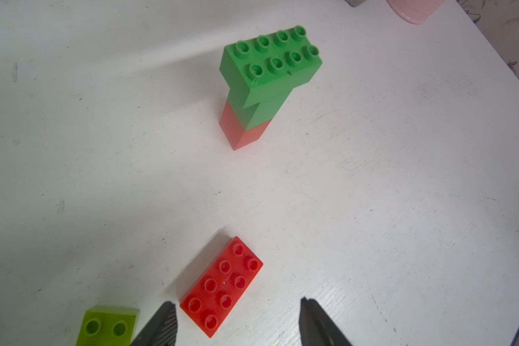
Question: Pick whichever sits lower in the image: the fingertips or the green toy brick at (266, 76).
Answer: the fingertips

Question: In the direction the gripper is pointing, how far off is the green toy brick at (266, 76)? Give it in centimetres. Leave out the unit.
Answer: 9.0

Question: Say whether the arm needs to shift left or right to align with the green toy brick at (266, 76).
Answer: right

